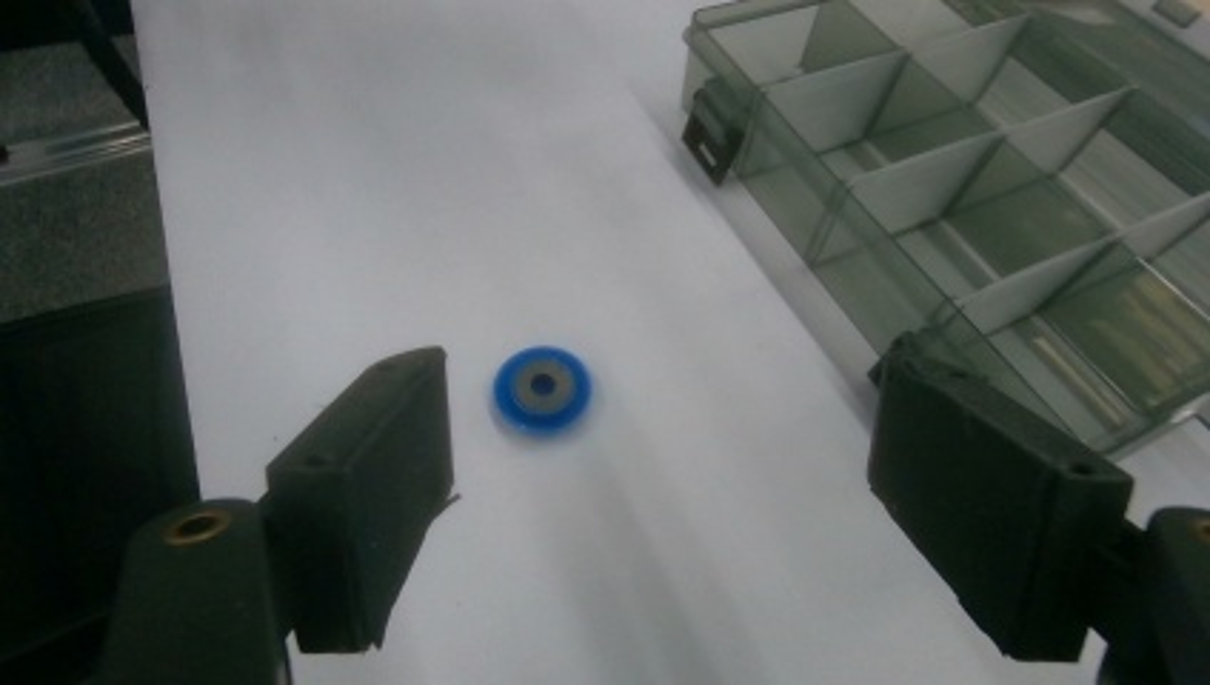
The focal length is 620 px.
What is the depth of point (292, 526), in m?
0.065
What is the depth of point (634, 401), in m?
0.193
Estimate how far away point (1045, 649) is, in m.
0.067
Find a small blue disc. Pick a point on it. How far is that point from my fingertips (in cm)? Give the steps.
Where the fingertips would meet: at (652, 379), depth ≈ 11.2 cm
Small blue disc: at (543, 383), depth ≈ 18.9 cm
Ahead = object depth - fingertip depth = 18.9 - 11.2 = 7.7 cm
Right of the fingertips ≈ -2.7 cm
Down from the fingertips ≈ 0.6 cm
Total distance = √(ahead² + right² + down²) = √(7.7² + (-2.7)² + 0.6²) = 8.2 cm
